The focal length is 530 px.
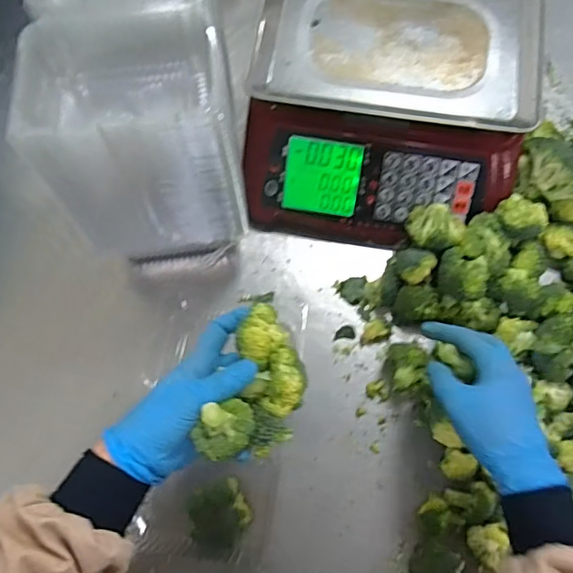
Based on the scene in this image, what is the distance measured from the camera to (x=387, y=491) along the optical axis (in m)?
0.57

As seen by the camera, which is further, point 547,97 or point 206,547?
point 547,97

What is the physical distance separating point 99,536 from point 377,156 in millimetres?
469

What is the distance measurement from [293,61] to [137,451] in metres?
0.45

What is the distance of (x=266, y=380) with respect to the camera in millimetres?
428

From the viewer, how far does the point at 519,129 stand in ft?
1.87

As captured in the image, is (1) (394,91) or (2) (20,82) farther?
(1) (394,91)

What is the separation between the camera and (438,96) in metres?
0.59

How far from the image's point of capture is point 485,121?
582 millimetres

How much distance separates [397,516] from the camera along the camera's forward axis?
22.18 inches

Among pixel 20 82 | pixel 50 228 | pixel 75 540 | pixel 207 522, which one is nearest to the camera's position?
pixel 75 540

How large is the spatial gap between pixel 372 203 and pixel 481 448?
0.32 metres

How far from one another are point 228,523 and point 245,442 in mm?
167

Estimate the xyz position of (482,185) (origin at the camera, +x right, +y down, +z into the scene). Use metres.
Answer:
(0.230, -0.118, 0.620)

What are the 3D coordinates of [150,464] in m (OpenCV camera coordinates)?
(-0.104, 0.136, 0.408)

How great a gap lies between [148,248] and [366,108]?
309 millimetres

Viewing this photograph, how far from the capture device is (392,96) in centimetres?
60.0

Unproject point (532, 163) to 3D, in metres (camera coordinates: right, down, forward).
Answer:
(0.294, -0.147, 0.629)

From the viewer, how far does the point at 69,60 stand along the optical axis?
529 millimetres

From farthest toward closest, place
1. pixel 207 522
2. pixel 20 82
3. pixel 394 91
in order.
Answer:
pixel 394 91 → pixel 207 522 → pixel 20 82

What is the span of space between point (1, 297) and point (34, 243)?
0.08m

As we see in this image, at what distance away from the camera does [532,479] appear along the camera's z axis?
400mm

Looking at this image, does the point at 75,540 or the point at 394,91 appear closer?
the point at 75,540
